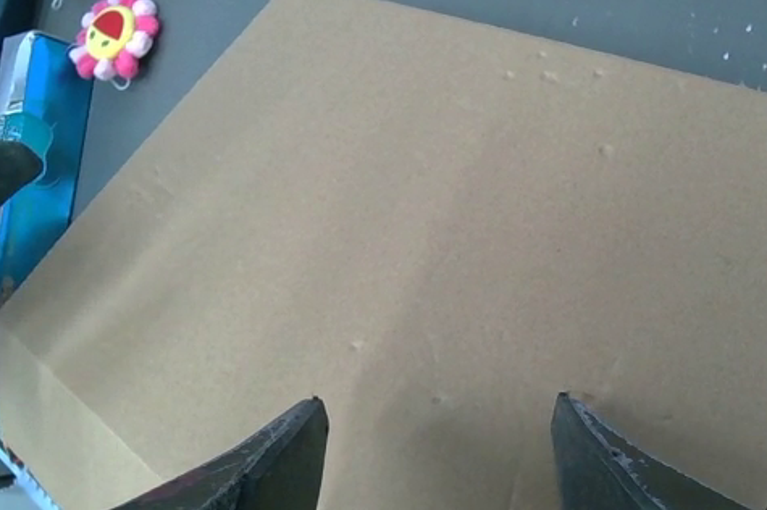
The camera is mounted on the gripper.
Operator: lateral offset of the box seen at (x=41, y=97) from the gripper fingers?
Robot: Left 28 cm.
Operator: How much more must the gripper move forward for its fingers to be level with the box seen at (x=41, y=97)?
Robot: 32 cm.
